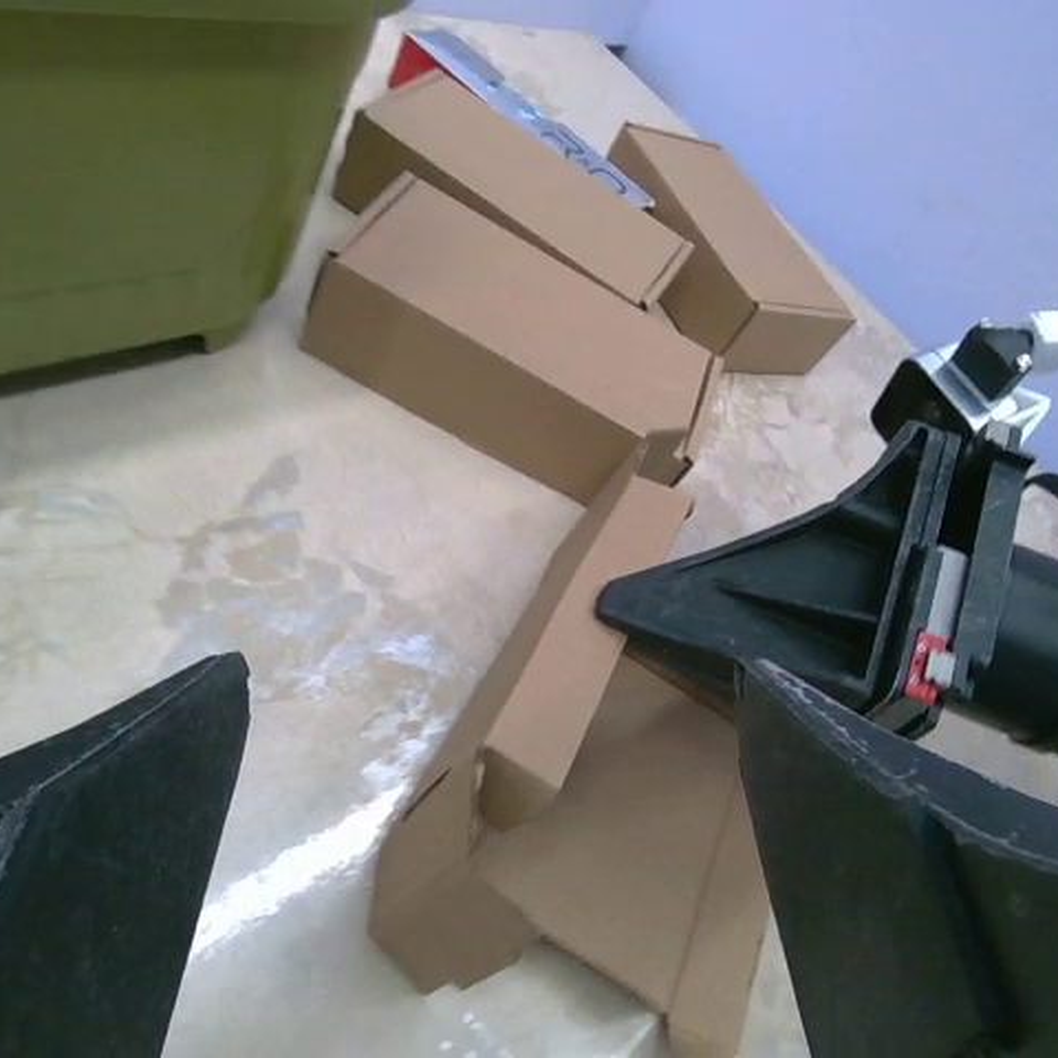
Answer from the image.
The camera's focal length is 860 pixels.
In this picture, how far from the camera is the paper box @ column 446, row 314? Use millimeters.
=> I'd say 368 mm.
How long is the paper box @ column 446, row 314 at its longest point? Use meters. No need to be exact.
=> My estimate is 0.17 m.
